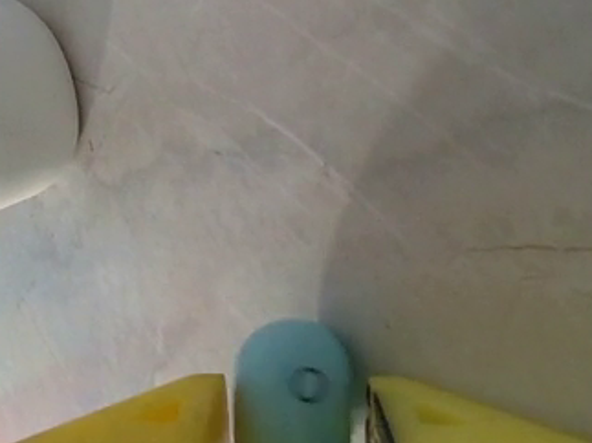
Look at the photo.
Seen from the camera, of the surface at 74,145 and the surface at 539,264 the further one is the surface at 74,145.
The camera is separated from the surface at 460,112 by 73 mm.
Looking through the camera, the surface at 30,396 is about 201 mm away.
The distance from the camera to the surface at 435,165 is 78 mm.
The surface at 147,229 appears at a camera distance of 126 mm.
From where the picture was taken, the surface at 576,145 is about 66 mm away.
